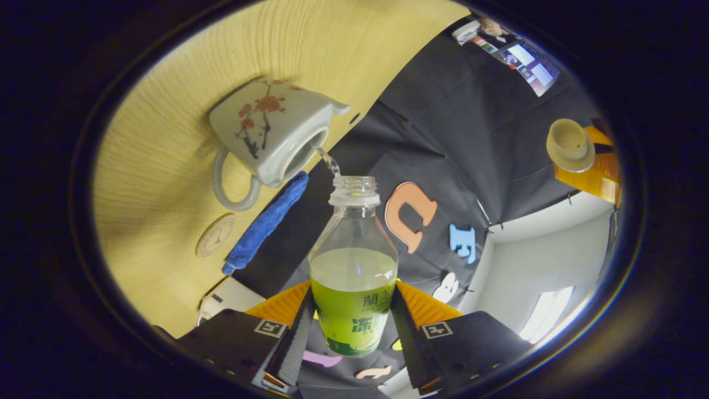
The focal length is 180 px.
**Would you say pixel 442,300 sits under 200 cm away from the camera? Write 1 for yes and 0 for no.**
1

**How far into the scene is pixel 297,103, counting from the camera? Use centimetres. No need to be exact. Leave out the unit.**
9

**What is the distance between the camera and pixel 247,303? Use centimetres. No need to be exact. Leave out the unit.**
39

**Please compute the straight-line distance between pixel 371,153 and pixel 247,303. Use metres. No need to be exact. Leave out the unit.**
0.85

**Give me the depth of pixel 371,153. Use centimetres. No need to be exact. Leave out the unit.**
81

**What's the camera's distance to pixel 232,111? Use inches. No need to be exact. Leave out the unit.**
3

